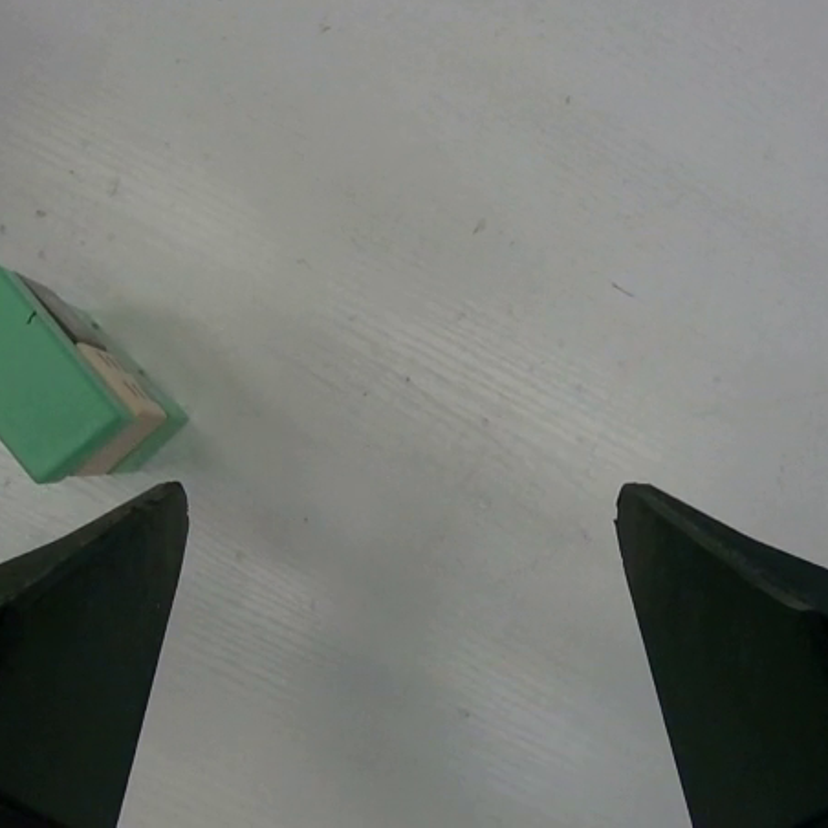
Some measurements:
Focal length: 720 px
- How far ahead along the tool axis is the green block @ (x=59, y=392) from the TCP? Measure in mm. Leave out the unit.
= 46
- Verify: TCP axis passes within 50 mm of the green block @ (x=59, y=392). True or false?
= false
